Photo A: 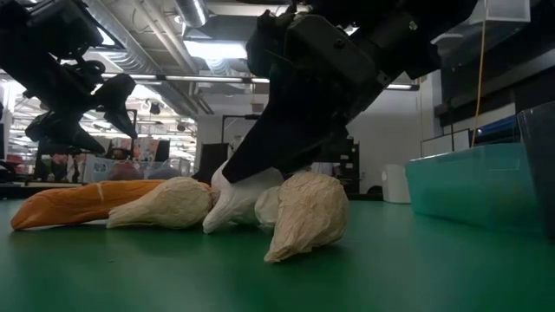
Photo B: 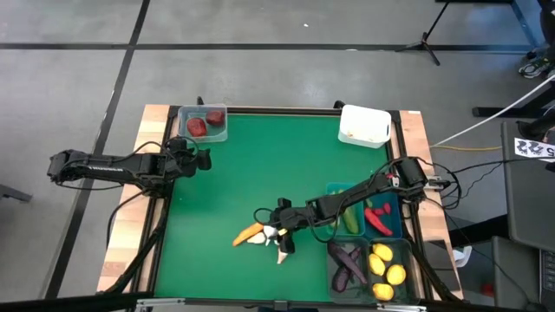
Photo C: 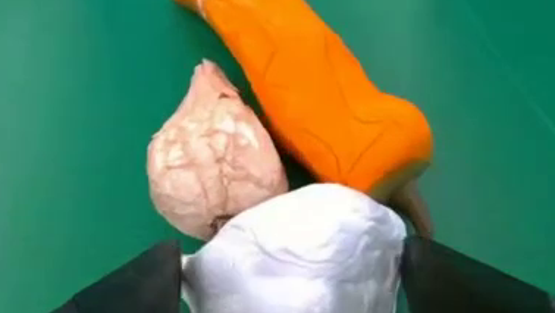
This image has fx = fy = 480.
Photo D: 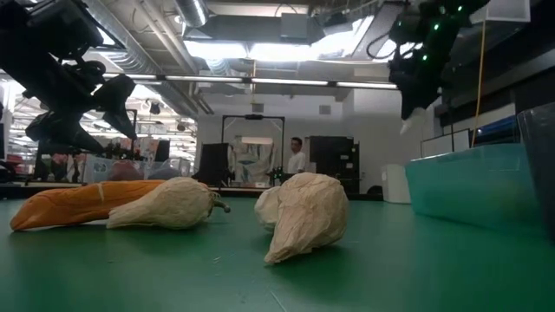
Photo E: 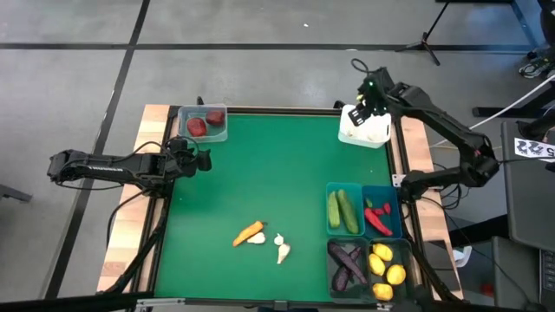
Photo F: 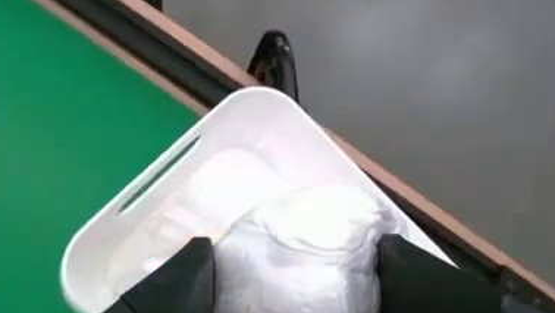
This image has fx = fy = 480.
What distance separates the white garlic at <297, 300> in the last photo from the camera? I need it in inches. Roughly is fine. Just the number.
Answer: 4
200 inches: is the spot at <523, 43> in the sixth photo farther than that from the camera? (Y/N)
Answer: N.
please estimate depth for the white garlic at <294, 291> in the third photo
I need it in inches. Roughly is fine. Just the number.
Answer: 4
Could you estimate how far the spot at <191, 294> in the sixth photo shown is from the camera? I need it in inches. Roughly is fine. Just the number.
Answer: 3
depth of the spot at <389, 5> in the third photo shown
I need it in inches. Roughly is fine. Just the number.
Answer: 8
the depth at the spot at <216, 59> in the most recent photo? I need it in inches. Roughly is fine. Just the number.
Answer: 13
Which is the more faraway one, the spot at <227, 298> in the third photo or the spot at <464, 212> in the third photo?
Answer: spot at <464, 212> in the third photo
